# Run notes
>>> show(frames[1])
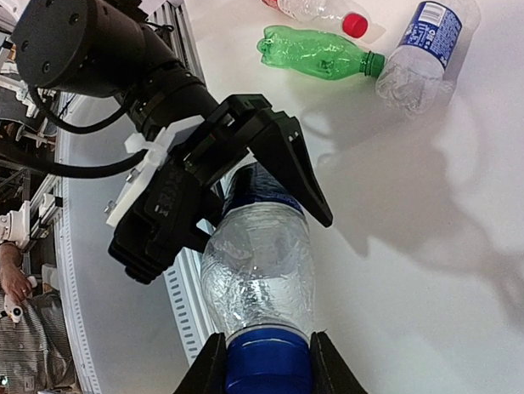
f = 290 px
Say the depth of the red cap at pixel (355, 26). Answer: Roughly 12.0 in.
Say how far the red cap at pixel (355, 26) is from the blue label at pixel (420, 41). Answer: Around 3.7 in.
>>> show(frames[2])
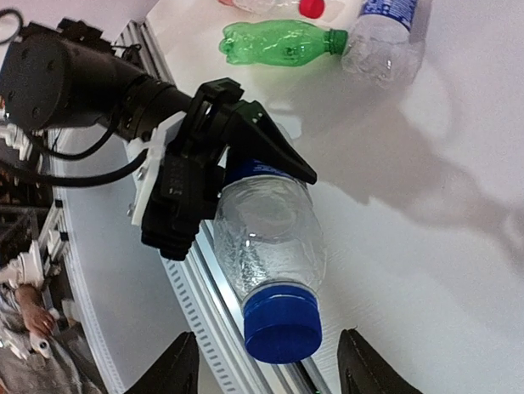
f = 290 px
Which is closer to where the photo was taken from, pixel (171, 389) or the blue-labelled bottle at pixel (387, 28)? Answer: I'd say pixel (171, 389).
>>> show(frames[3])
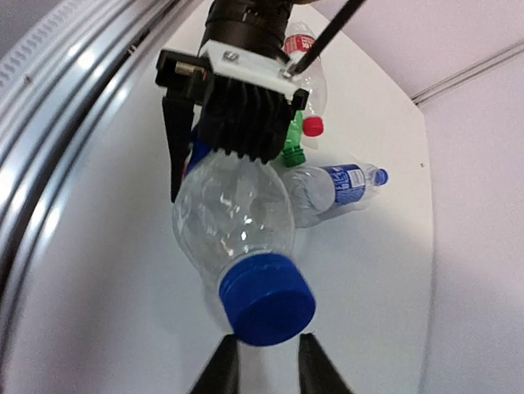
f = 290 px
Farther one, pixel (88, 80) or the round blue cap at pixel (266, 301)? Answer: Looks like pixel (88, 80).
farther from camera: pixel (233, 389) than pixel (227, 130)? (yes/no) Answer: No
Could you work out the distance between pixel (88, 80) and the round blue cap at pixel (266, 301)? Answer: Around 13.1 in, point to point.
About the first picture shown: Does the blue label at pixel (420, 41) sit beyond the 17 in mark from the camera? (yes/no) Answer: No
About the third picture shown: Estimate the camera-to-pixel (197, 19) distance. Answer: Approximately 15.6 in.
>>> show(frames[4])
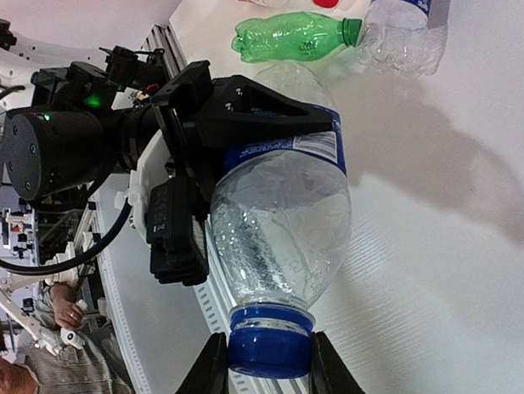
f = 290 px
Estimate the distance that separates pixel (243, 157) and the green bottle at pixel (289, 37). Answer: Roughly 8.4 in in a straight line.
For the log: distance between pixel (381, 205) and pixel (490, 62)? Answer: It comes to 7.0 in.
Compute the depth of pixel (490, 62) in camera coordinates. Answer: It's about 7.4 in away.
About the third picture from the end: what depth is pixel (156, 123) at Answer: Its depth is about 7.5 in.
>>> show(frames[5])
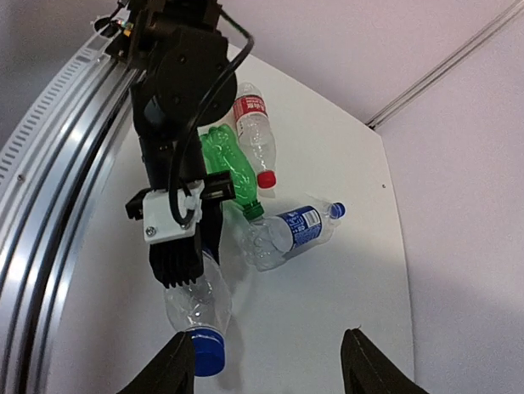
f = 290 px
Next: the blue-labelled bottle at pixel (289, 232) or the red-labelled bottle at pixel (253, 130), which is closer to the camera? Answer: The blue-labelled bottle is nearer.
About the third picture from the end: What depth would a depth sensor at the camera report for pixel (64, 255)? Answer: 9.0 in from the camera.
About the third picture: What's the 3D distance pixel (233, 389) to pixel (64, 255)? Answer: Around 9.2 in, point to point.
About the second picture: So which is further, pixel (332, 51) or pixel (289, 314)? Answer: Pixel (332, 51) is the more distant one.
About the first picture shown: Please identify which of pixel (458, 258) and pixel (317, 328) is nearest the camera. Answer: Pixel (458, 258) is the nearer one.
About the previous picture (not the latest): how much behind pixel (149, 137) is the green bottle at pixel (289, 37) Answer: Just about 4.2 in.
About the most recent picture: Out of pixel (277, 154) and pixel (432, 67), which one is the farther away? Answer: Pixel (432, 67).
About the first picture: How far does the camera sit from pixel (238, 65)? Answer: Around 17.0 in.
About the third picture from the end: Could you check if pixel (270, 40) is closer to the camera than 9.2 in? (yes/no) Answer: Yes
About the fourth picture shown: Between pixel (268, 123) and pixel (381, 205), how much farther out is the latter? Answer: Around 4.0 in, I think.
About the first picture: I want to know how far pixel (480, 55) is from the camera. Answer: 9.9 in.
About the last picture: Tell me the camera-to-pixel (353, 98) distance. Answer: Looks like 35.2 in.
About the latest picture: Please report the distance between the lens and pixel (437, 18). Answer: 23.5 in from the camera.
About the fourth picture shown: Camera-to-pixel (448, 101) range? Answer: I'd estimate 8.6 in.
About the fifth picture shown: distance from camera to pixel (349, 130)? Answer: About 31.8 in.
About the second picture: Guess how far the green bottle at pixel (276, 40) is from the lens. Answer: Estimated at 12.3 in.
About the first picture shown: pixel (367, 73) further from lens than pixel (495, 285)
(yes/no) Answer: Yes
